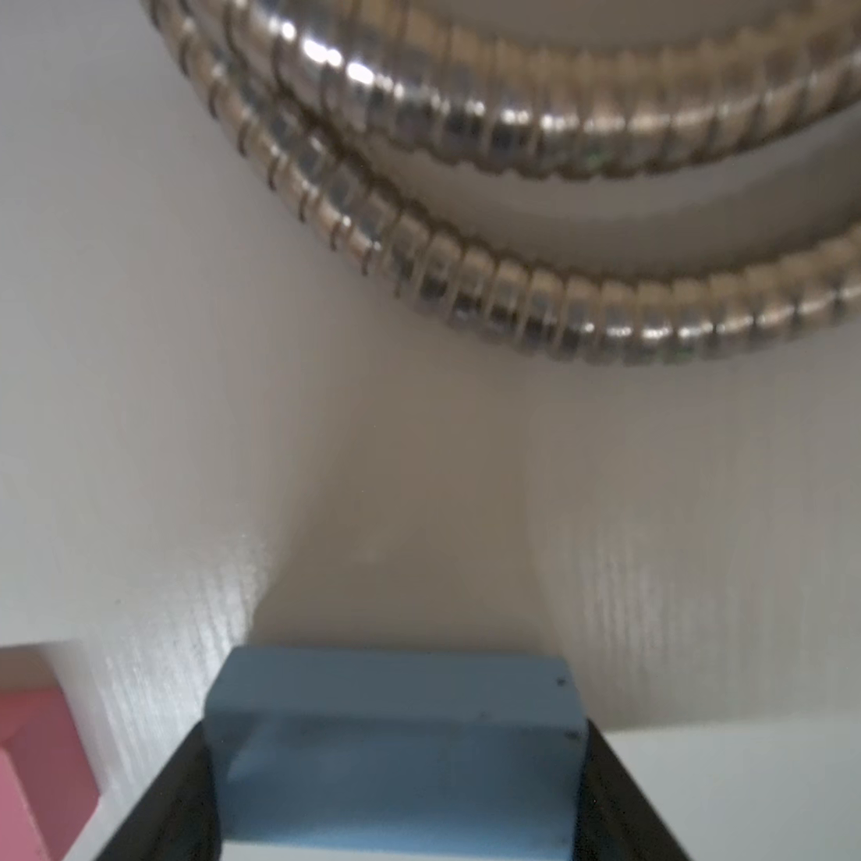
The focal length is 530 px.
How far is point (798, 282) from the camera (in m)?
0.07
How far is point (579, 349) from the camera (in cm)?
7.1
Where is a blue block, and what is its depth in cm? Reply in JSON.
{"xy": [368, 752], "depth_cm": 8.2}
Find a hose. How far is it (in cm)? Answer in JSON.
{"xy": [544, 306], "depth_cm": 6.9}
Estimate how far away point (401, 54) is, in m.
0.06
